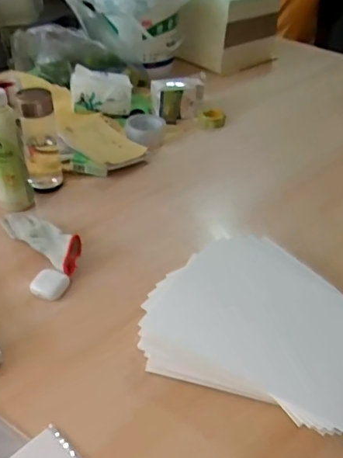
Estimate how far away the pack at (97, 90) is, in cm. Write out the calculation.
Opposite edges: (70, 89), (132, 89)
Real span ~ 15.0 cm
Span in the image = 132 - 70 = 62 px
Focal length ~ 460 px
Depth = focal length * real span / span in the image = 460 * 15.0 / 62 = 111.3 cm
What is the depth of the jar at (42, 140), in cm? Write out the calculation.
Opposite edges: (32, 87), (48, 191)
Real span ~ 19.6 cm
Span in the image = sqrt((48 - 32)**2 + (191 - 87)**2) = 105 px
Depth = focal length * real span / span in the image = 460 * 19.6 / 105 = 85.9 cm
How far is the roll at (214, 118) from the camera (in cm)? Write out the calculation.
Opposite edges: (200, 117), (226, 117)
Real span ~ 6.5 cm
Span in the image = 226 - 200 = 26 px
Depth = focal length * real span / span in the image = 460 * 6.5 / 26 = 115.0 cm
